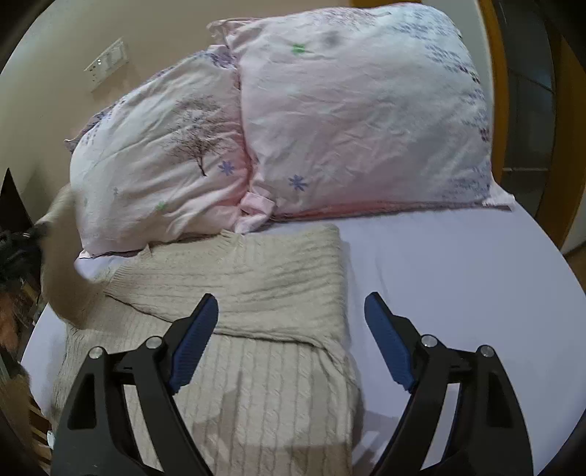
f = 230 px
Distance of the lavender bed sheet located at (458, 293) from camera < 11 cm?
No

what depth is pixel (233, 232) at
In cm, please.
Depth: 31.8 cm.

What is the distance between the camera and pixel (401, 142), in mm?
I'd estimate 233 mm.

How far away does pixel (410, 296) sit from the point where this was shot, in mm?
Looks like 184 mm.

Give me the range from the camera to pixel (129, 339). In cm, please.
Close to 20.1 cm.

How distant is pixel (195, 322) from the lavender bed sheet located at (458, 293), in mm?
Best guess: 214 mm.

